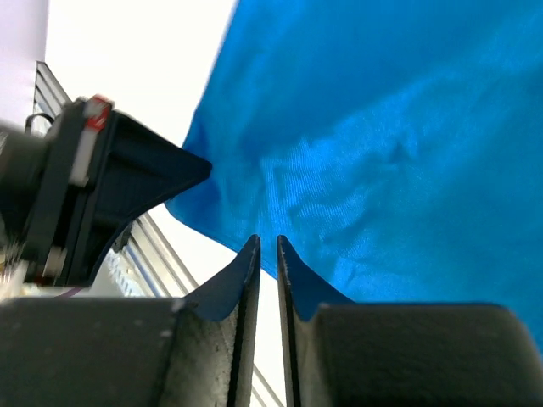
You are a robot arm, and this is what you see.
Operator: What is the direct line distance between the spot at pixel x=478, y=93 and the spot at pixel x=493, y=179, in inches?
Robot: 1.6
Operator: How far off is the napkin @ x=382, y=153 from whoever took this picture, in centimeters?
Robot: 18.2
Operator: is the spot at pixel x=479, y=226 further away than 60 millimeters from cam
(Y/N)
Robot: Y
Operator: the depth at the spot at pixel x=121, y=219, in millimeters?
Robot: 187
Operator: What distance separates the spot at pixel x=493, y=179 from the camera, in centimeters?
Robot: 15.0
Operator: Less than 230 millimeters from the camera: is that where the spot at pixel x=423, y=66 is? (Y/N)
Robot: Y
